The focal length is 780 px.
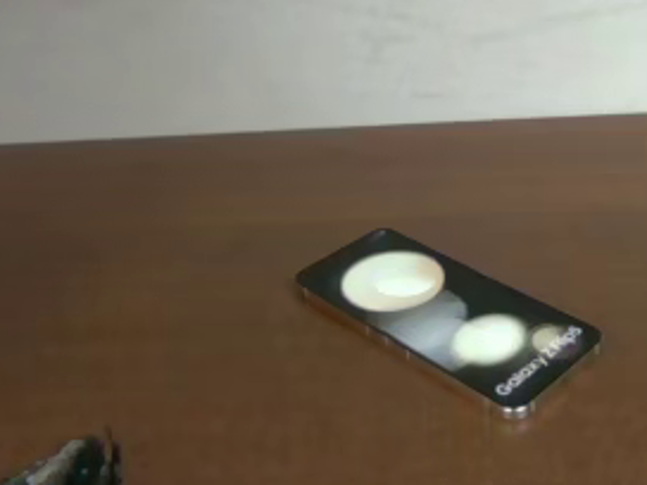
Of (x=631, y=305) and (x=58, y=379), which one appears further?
(x=58, y=379)

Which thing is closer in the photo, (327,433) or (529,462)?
(529,462)

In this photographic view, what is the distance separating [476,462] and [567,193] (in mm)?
234

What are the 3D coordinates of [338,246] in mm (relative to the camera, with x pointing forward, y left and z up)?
(480, -12, -2)

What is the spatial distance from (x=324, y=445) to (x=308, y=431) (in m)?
0.012

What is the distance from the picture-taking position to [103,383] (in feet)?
1.334

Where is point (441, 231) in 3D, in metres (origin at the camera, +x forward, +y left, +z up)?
(0.474, -0.073, 0.007)

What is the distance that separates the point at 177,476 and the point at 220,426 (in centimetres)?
2.9

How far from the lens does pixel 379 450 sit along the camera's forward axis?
0.332 m

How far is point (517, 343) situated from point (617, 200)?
164 millimetres

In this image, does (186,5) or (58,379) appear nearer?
(58,379)

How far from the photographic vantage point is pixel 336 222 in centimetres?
50.6

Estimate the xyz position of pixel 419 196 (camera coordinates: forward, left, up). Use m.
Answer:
(0.517, -0.066, 0.031)

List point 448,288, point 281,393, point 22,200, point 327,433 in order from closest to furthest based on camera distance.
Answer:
1. point 327,433
2. point 281,393
3. point 448,288
4. point 22,200

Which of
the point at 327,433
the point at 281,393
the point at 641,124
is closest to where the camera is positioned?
the point at 327,433

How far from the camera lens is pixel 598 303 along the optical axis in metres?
0.387

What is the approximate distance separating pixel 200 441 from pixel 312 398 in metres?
0.051

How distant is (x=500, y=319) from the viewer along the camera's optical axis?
0.380m

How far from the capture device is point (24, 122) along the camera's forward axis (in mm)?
686

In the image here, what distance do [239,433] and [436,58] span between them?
345 mm

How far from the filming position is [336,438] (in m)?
0.343

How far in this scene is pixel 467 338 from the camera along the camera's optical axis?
14.73 inches

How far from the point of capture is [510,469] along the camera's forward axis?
308 mm
